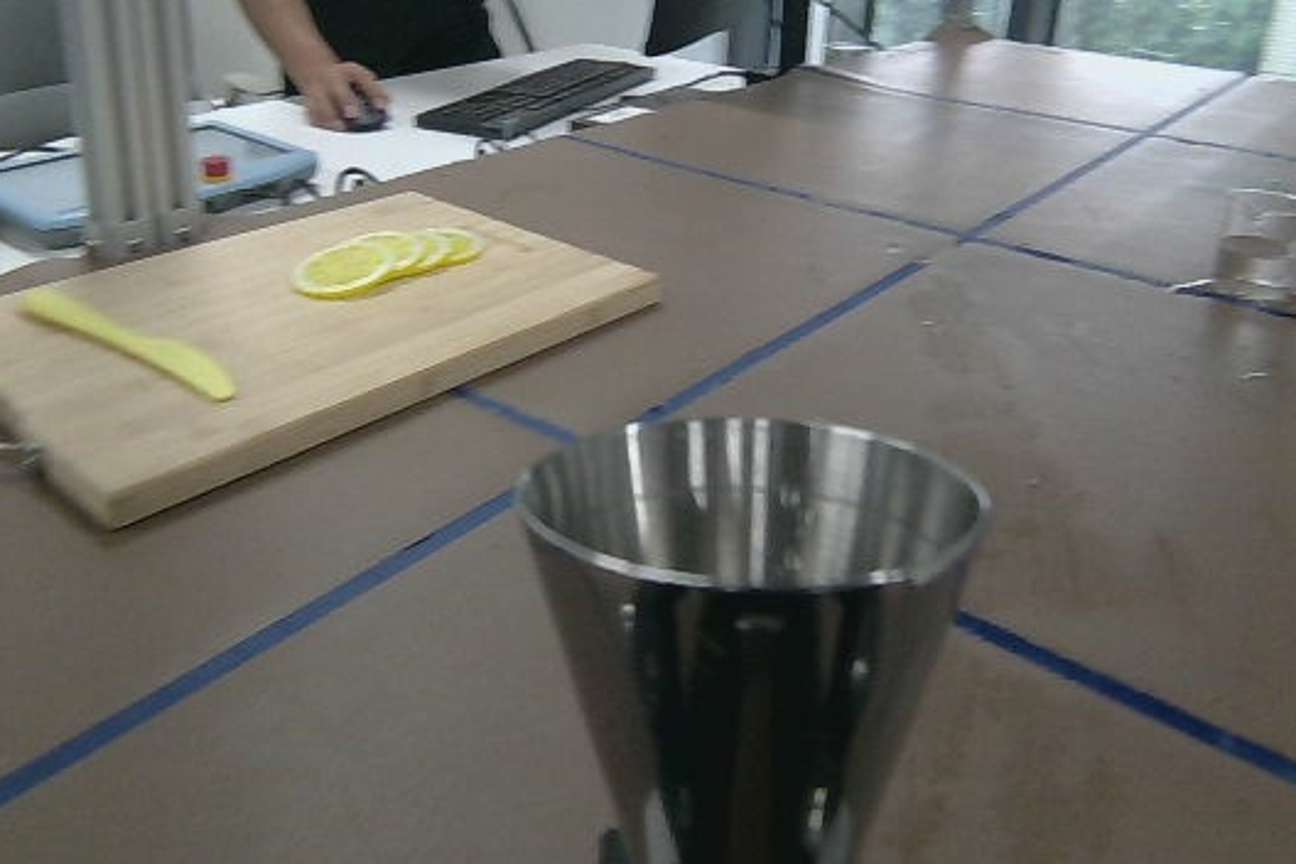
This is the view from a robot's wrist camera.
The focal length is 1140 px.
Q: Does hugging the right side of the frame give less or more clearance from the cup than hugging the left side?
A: less
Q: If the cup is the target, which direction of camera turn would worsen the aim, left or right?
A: left
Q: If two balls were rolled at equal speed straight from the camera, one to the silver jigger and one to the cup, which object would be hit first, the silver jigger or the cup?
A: the silver jigger
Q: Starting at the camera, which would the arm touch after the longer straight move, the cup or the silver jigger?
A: the cup
